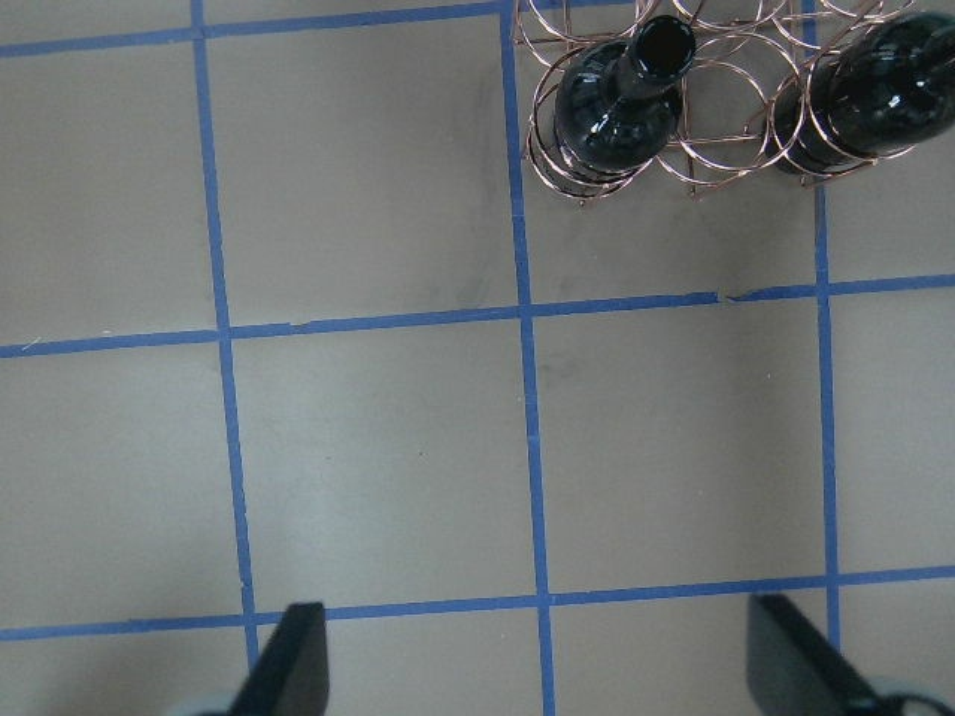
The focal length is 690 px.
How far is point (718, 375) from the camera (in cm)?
55.5
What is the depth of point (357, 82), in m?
0.542
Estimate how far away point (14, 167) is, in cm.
54.9
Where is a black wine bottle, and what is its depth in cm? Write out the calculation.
Position in the image: (618, 108)
Edge pixels: (603, 44), (656, 154)
Size in the image = √((656 − 603)² + (154 − 44)²) = 122 px
Actual size ≈ 6.6 cm
Distance = focal length × actual size ÷ size in the image = 690 × 6.6 ÷ 122 = 37.3 cm
